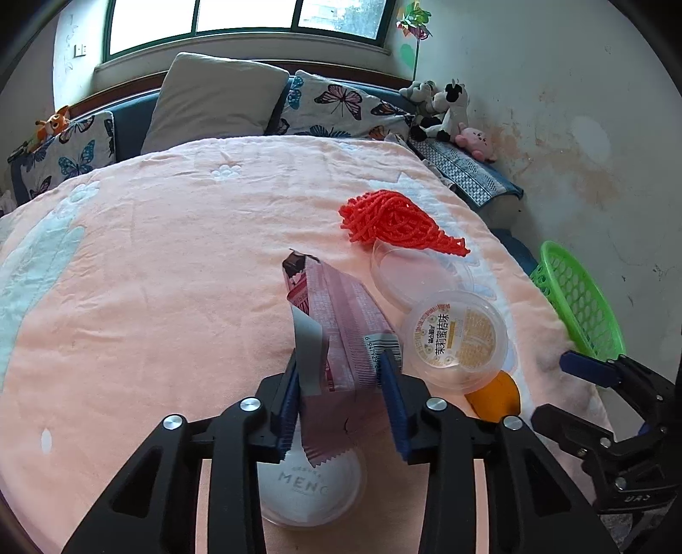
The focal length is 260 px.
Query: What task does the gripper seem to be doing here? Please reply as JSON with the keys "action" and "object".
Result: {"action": "grasping", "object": "pink packet"}
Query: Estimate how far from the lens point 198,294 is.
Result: About 173 millimeters.
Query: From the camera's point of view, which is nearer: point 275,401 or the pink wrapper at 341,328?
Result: Point 275,401.
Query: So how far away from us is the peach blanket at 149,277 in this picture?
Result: About 173 millimeters.
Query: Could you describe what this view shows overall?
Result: A black gripper reaches over a surface covered with a peach-coloured quilted cloth, where a wrapper, round plastic containers and a bundle of red strands are gathered. Behind it are cushions, some with butterfly prints, and a few stuffed toys beneath a window. The wall on the right is pale and has worn, stained patches.
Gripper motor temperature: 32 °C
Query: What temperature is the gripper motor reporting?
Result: The gripper motor is reporting 32 °C.
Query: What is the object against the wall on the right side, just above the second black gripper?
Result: It is a bright green plastic basket with holes in it.
